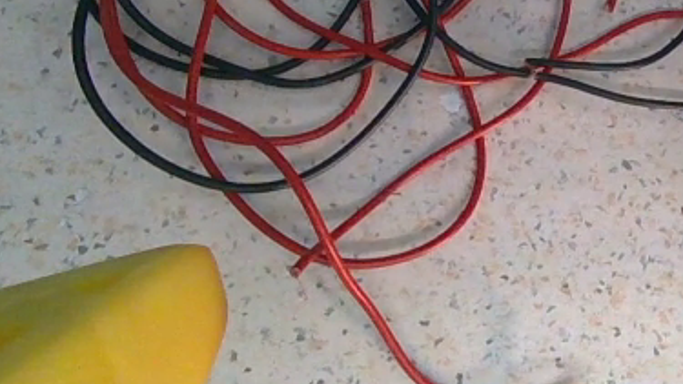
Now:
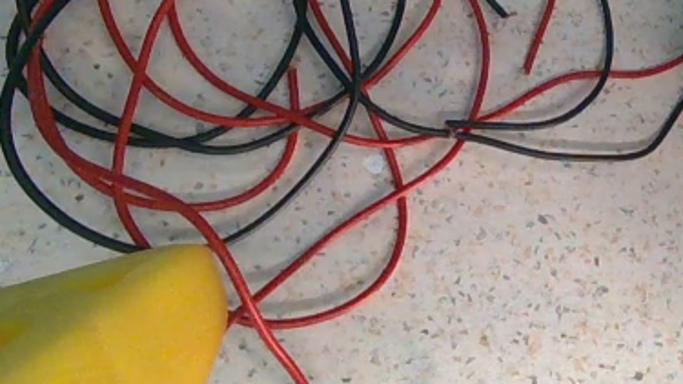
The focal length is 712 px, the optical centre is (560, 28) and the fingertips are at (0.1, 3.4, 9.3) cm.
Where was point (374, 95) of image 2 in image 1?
[451, 30]
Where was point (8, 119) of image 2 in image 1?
[82, 46]
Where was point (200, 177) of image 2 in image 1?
[274, 111]
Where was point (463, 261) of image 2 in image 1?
[544, 205]
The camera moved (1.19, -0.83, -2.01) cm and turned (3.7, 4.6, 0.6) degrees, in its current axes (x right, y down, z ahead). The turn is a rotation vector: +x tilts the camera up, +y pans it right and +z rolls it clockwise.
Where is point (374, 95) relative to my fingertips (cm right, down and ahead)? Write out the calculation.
In image 1: (451, 30)
Lens distortion: small
With the camera's turn undone = (451, 30) rotated by (-3.7, -4.6, -0.6) degrees = (392, 78)
Parallax in x = 392 − 374 = 18 px
Pixels from centre = 392 − 560 = -168 px
Depth = (focal length × move right − pixels from centre × move ahead) / parallax = (712 × 1.19 − (-168) × (-2.01)) / 18 = (847.28 − 337.68) / 18 = 509.6 / 18 = 28.3 cm
Right of the camera = (x − centre x) × depth / focal length = (374 − 560) × 28.3 / 712 = -7.4 cm
Down from the camera = (y − centre y) × depth / focal length = (95 − 28) × 28.3 / 712 = 2.7 cm
From the fingertips = (right, down, depth) − fingertips = (-7.4, 2.7, 28.3) − (0.1, 3.4, 9.3) = (-7.5, -0.7, 19.0) cm
Would the fingertips close on that exact spot? no
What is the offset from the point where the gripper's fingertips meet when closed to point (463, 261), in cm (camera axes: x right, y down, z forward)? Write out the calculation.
In image 1: (544, 205)
Lens distortion: small
With the camera's turn undone = (544, 205) rotated by (-3.7, -4.6, -0.6) degrees = (488, 256)
Parallax in x = 488 − 463 = 25 px
Pixels from centre = 488 − 560 = -72 px
Depth = (focal length × move right − pixels from centre × move ahead) / parallax = (712 × 1.19 − (-72) × (-2.01)) / 25 = (847.28 − 144.72) / 25 = 702.56 / 25 = 28.1 cm
Right of the camera = (x − centre x) × depth / focal length = (463 − 560) × 28.1 / 712 = -3.8 cm
Down from the camera = (y − centre y) × depth / focal length = (261 − 28) × 28.1 / 712 = 9.2 cm
From the fingertips = (right, down, depth) − fingertips = (-3.8, 9.2, 28.1) − (0.1, 3.4, 9.3) = (-3.9, 5.8, 18.8) cm
Would the fingertips close on that exact spot? no
